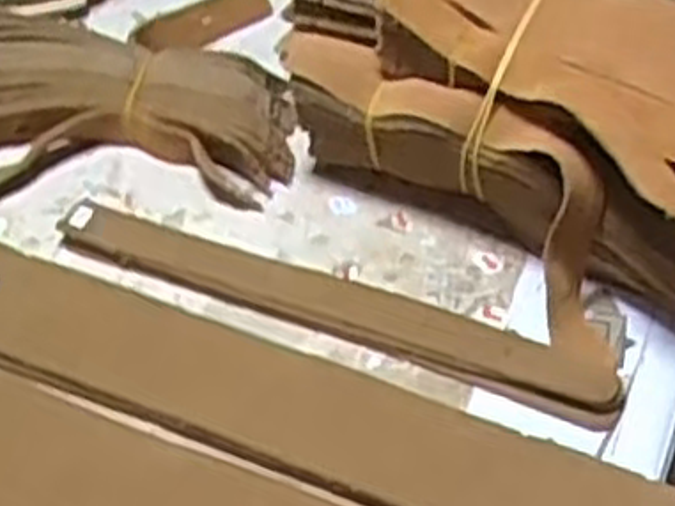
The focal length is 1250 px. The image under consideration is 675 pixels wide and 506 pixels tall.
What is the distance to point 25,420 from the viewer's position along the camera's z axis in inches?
14.88

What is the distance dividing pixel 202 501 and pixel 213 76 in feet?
0.578

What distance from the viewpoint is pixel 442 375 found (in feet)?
1.303

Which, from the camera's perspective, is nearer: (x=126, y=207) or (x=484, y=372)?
(x=484, y=372)

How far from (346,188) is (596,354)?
113 millimetres

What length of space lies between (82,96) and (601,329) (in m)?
0.205

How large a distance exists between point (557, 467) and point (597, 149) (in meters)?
0.096

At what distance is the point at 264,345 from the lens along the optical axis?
15.73 inches

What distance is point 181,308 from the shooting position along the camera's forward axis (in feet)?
1.375

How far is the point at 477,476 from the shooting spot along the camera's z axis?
14.42 inches

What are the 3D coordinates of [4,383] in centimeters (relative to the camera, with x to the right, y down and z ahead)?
(-10.2, 4.0, 38.9)

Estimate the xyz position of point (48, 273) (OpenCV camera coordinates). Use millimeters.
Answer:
(-96, 7, 422)

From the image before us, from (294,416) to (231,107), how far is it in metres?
0.133

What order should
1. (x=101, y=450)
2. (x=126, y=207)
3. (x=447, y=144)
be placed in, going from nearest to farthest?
1. (x=101, y=450)
2. (x=447, y=144)
3. (x=126, y=207)

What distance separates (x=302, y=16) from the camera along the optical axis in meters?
0.450

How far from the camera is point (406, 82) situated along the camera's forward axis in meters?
0.411

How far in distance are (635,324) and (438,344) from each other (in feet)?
0.227

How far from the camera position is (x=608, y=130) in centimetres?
36.4

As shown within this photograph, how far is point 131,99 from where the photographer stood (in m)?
0.458

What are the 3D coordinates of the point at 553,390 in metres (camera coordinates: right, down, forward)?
(0.068, 0.043, 0.387)

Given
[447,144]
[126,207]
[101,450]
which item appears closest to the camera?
[101,450]

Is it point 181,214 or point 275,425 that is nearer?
point 275,425

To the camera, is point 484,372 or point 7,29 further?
point 7,29
